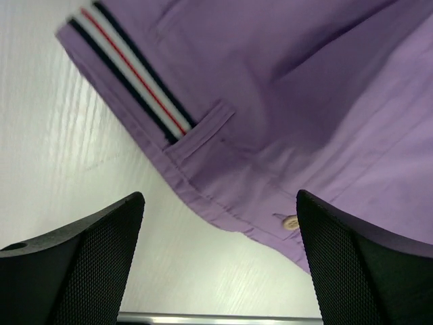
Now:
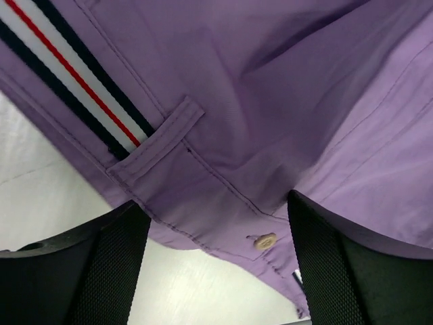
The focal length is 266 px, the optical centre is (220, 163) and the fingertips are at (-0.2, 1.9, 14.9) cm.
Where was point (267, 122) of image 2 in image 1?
[287, 118]
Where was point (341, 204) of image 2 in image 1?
[367, 192]
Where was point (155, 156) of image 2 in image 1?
[196, 143]
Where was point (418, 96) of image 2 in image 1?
[428, 91]
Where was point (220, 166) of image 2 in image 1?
[246, 152]
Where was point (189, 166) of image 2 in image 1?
[222, 152]
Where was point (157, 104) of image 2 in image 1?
[199, 106]
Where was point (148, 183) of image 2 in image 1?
[192, 163]
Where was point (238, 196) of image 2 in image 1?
[261, 176]
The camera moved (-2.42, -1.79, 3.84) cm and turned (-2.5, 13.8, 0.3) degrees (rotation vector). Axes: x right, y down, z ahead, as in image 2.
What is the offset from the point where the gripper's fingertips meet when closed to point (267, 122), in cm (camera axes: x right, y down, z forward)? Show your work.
Same point in image 1: (287, 118)
Lens distortion: small
Without the rotation = (287, 118) rotated by (2.5, -13.8, -0.3) degrees = (222, 107)
Disparity in x = 222 - 267 = -45 px
Pixels from centre = 222 - 220 = 2 px
Depth = (focal length · move right - pixels from centre · move ahead) / disparity = (266 · (-2.42) - 2 · 3.84) / (-45) = (-643.72 - 7.68) / (-45) = -651.4 / (-45) = 14.5 cm
Right of the camera = (x - centre x) · depth / focal length = (267 - 220) · 14.5 / 266 = 2.6 cm
Down from the camera = (y - centre y) · depth / focal length = (122 - 163) · 14.5 / 266 = -2.2 cm
From the fingertips = (right, down, depth) - fingertips = (2.6, -2.2, 14.5) - (-0.2, 1.9, 14.9) = (2.8, -4.1, -0.4) cm
Between the fingers? no
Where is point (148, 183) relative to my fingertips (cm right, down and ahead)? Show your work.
Same point in image 1: (192, 163)
Lens distortion: small
Without the rotation = (192, 163) rotated by (2.5, -13.8, -0.3) degrees = (124, 151)
Disparity in y = 151 - 183 = -32 px
Pixels from centre = 151 - 163 = -12 px
Depth = (focal length · move down - pixels from centre · move ahead) / disparity = (266 · (-1.79) - (-12) · 3.84) / (-32) = (-476.14 - (-46.08)) / (-32) = -430.06 / (-32) = 13.4 cm
Right of the camera = (x - centre x) · depth / focal length = (148 - 220) · 13.4 / 266 = -3.6 cm
Down from the camera = (y - centre y) · depth / focal length = (183 - 163) · 13.4 / 266 = 1.0 cm
From the fingertips = (right, down, depth) - fingertips = (-3.6, 1.0, 13.4) - (-0.2, 1.9, 14.9) = (-3.4, -0.9, -1.5) cm
Between the fingers? maybe
